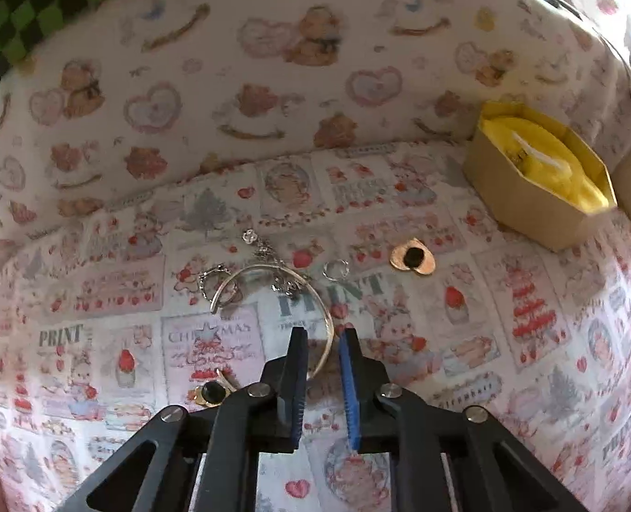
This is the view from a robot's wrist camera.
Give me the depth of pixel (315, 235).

It's about 15.3 cm away.

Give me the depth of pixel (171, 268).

It's about 14.4 cm away.

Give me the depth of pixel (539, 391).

It's about 10.1 cm away.

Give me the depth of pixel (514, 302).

It's about 12.8 cm away.

